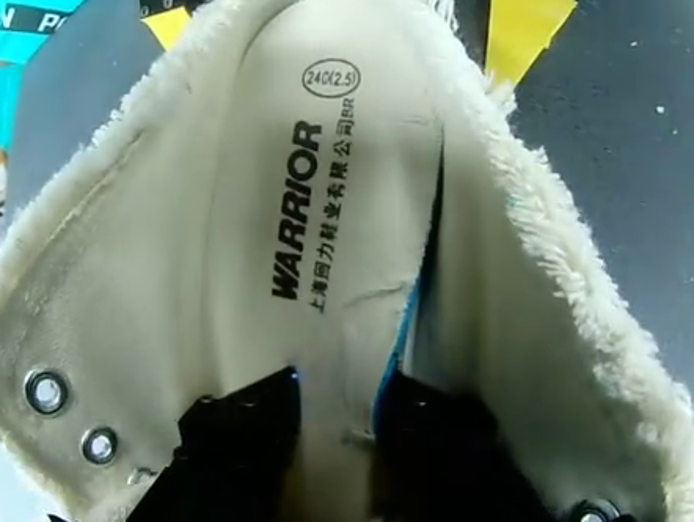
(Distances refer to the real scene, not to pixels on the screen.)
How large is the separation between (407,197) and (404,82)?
32mm

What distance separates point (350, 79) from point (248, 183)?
0.135ft

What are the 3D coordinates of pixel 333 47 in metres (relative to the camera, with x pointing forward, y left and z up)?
(0.082, 0.003, 0.061)

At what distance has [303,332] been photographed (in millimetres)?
96

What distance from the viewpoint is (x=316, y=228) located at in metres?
0.091

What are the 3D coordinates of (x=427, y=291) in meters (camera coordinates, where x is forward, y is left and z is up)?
(0.088, -0.022, -0.008)

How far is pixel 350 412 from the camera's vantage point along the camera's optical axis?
9.5cm

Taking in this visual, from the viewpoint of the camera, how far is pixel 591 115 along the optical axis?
0.079m

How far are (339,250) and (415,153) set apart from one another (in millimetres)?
33

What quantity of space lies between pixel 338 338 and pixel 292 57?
84mm

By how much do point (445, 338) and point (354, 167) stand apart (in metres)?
0.052

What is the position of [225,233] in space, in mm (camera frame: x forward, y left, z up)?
(92, 35, 8)

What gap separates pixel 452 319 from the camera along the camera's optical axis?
81mm

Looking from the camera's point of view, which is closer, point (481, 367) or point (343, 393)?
point (481, 367)

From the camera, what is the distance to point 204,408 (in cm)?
7.4

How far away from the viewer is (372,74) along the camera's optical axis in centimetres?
8.1

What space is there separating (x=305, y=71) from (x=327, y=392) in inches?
3.75

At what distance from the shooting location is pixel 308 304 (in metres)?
0.095

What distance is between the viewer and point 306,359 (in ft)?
0.316
